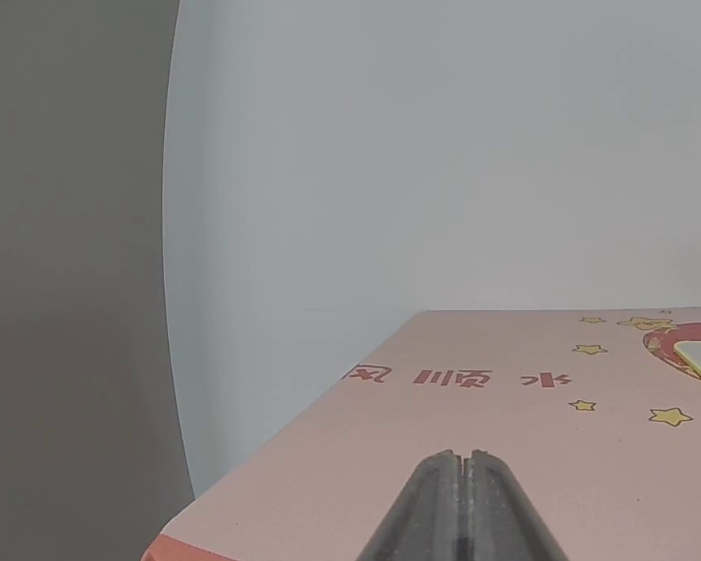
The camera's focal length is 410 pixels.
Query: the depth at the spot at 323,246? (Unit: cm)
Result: 67.9 centimetres
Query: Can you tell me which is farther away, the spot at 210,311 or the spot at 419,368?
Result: the spot at 210,311
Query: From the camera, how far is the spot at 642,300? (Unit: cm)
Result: 52.8 centimetres
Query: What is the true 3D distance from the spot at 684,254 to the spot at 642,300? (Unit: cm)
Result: 10.1 centimetres
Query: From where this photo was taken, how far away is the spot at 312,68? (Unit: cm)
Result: 64.7 centimetres
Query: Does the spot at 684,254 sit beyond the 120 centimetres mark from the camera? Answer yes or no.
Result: no
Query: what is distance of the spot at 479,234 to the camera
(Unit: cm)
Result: 59.7 centimetres
